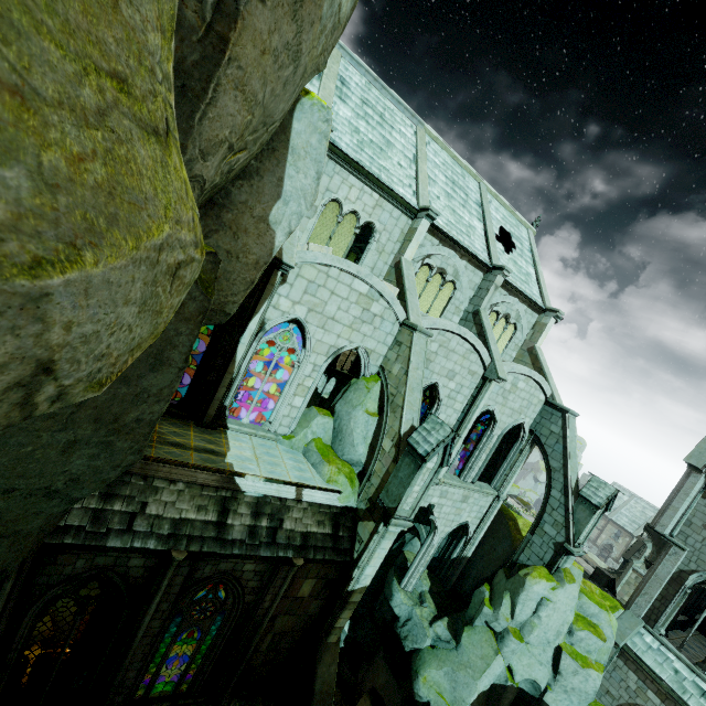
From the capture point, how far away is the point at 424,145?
778 inches

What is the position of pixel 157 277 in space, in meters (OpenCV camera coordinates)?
(-0.73, -0.28, 1.32)

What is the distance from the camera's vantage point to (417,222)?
54.7ft

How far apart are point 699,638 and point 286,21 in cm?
3621

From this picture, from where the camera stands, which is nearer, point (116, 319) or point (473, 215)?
point (116, 319)

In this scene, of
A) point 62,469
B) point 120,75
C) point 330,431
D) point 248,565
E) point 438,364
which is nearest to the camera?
point 120,75

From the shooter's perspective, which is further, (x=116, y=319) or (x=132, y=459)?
(x=132, y=459)

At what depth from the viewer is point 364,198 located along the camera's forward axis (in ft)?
51.8

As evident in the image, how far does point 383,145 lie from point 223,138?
47.4 ft

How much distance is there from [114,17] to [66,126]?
47 centimetres

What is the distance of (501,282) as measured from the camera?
19500 mm

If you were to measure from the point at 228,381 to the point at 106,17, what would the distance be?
38.5ft

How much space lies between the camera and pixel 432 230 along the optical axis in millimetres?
17875

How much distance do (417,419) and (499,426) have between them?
9004 millimetres

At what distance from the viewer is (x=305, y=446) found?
14.0 metres

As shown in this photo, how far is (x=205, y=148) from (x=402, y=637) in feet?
79.0

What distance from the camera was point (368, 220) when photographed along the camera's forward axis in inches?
637

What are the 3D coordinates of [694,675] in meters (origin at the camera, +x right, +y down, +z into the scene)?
(15.58, 14.72, 16.11)

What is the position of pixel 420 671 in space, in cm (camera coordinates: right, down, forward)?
(338, 1585, 1758)

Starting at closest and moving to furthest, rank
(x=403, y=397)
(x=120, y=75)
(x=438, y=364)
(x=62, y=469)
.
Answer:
(x=120, y=75) → (x=62, y=469) → (x=403, y=397) → (x=438, y=364)

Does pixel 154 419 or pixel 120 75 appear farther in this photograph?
pixel 154 419

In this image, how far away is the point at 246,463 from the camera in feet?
37.4

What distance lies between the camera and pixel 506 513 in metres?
22.0
